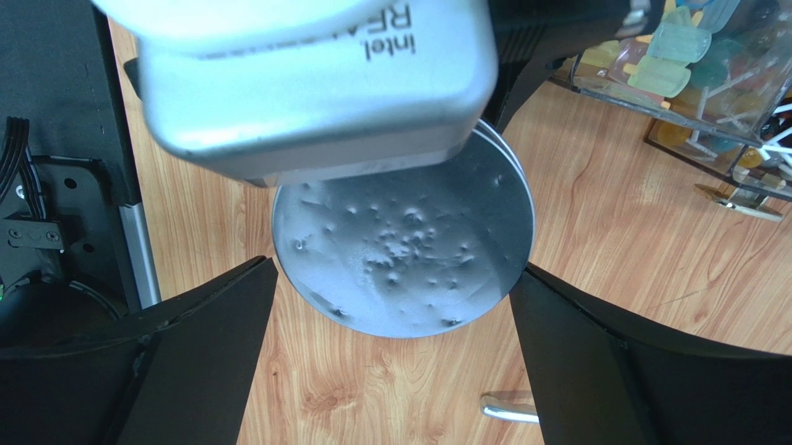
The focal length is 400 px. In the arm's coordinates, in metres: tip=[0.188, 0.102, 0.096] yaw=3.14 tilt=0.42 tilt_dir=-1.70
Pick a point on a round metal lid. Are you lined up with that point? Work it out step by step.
Round metal lid: pixel (405, 241)
Going straight down, the gripper lands at: (389, 267)
Error right in the picture ≈ 0.005 m
Error up in the picture ≈ 0.021 m
Picture right, in the arm's axes = (cos(yaw), sin(yaw)) = (cos(3.14), sin(3.14)) = (-1.000, 0.002)
Picture up, in the arm's axes = (-sin(yaw), cos(yaw)) = (-0.002, -1.000)
Move = error right * picture right + error up * picture up = 0.005 * (-1.000, 0.002) + 0.021 * (-0.002, -1.000) = (-0.005, -0.021) m
New position = tip + move = (0.188, 0.102) + (-0.005, -0.021) = (0.183, 0.081) m
Distance to move = sqrt((-0.005)^2 + (-0.021)^2) = 0.022 m
Lined up (within 0.02 m)? 0.022 >= 0.02, so no
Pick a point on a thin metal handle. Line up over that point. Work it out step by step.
Thin metal handle: pixel (502, 410)
Going straight down, the gripper lands at: (389, 267)
Error right in the picture ≈ 0.090 m
Error up in the picture ≈ -0.190 m
Picture right, in the arm's axes = (cos(yaw), sin(yaw)) = (cos(3.14), sin(3.14)) = (-1.000, 0.002)
Picture up, in the arm's axes = (-sin(yaw), cos(yaw)) = (-0.002, -1.000)
Move = error right * picture right + error up * picture up = 0.090 * (-1.000, 0.002) + (-0.190) * (-0.002, -1.000) = (-0.090, 0.190) m
New position = tip + move = (0.188, 0.102) + (-0.090, 0.190) = (0.098, 0.292) m
Distance to move = sqrt((-0.090)^2 + 0.190^2) = 0.210 m
Already lined up (within 0.02 m)? 0.210 >= 0.02, so no
